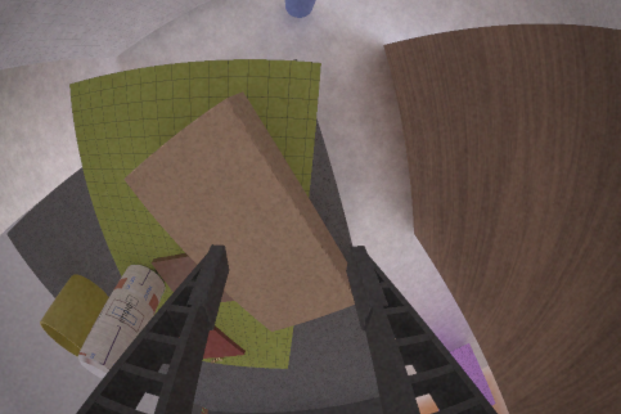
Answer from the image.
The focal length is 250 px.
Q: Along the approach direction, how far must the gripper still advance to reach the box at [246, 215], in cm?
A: 3 centimetres
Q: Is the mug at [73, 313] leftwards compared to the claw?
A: Yes
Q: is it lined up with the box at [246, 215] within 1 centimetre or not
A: No
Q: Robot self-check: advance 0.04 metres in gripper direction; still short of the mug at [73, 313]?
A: No
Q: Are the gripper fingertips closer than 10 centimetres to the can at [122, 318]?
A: No
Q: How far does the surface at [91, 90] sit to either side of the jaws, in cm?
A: Left 17 centimetres
